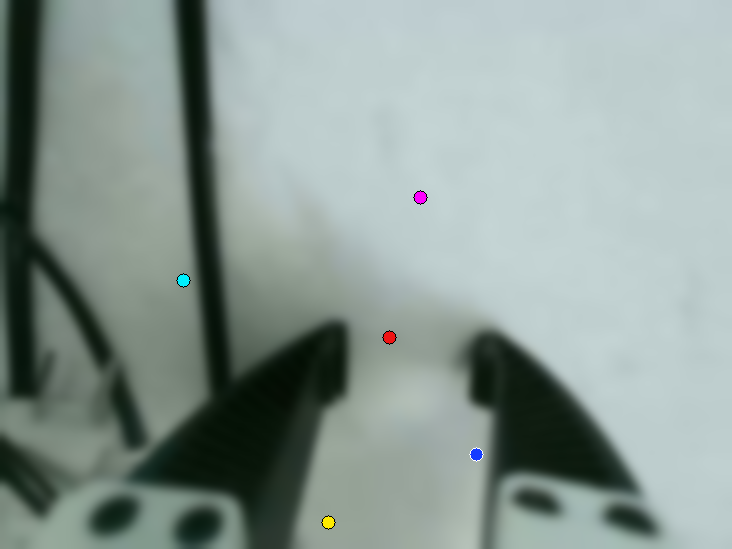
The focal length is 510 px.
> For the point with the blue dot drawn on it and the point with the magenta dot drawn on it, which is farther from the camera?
The point with the blue dot drawn on it
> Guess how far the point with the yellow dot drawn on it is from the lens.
17.2 cm
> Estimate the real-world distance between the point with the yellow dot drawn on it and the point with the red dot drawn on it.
7.1 cm
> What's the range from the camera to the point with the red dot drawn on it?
14.9 cm
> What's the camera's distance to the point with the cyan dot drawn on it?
14.0 cm
